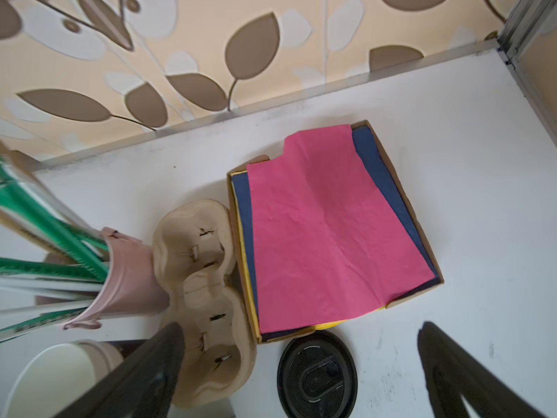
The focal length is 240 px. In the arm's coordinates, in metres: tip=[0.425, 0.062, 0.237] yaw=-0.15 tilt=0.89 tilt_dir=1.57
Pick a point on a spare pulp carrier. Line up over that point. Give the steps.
Spare pulp carrier: at (200, 288)
Going straight down, the gripper lands at: (329, 323)
Error right in the image ~ -0.151 m
Error up in the image ~ 0.034 m
Image right, in the arm's axes = (cos(yaw), sin(yaw)) = (cos(-0.15), sin(-0.15)) = (0.989, -0.149)
Image up, in the arm's axes = (-sin(yaw), cos(yaw)) = (0.149, 0.989)
Move = error right * image right + error up * image up = -0.151 * (0.989, -0.149) + 0.034 * (0.149, 0.989) = (-0.144, 0.056) m
Target = tip + move = (0.425, 0.062) + (-0.144, 0.056) = (0.281, 0.118) m
Length of the move = sqrt((-0.144)**2 + 0.056**2) = 0.155 m
Lined up already (within 0.02 m)? 0.155 >= 0.02, so no
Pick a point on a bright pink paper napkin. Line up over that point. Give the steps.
Bright pink paper napkin: at (320, 233)
Going straight down, the gripper lands at: (329, 323)
Error right in the image ~ -0.005 m
Error up in the image ~ 0.089 m
Image right, in the arm's axes = (cos(yaw), sin(yaw)) = (cos(-0.15), sin(-0.15)) = (0.989, -0.149)
Image up, in the arm's axes = (-sin(yaw), cos(yaw)) = (0.149, 0.989)
Move = error right * image right + error up * image up = -0.005 * (0.989, -0.149) + 0.089 * (0.149, 0.989) = (0.008, 0.089) m
Target = tip + move = (0.425, 0.062) + (0.008, 0.089) = (0.433, 0.151) m
Length of the move = sqrt(0.008**2 + 0.089**2) = 0.089 m
Lined up already (within 0.02 m)? 0.089 >= 0.02, so no
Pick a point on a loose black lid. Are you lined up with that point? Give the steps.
Loose black lid: at (316, 376)
Going straight down, the gripper lands at: (329, 323)
Error right in the image ~ -0.018 m
Error up in the image ~ -0.049 m
Image right, in the arm's axes = (cos(yaw), sin(yaw)) = (cos(-0.15), sin(-0.15)) = (0.989, -0.149)
Image up, in the arm's axes = (-sin(yaw), cos(yaw)) = (0.149, 0.989)
Move = error right * image right + error up * image up = -0.018 * (0.989, -0.149) + (-0.049) * (0.149, 0.989) = (-0.025, -0.046) m
Target = tip + move = (0.425, 0.062) + (-0.025, -0.046) = (0.400, 0.016) m
Length of the move = sqrt((-0.025)**2 + (-0.046)**2) = 0.052 m
Lined up (within 0.02 m)? 0.052 >= 0.02, so no
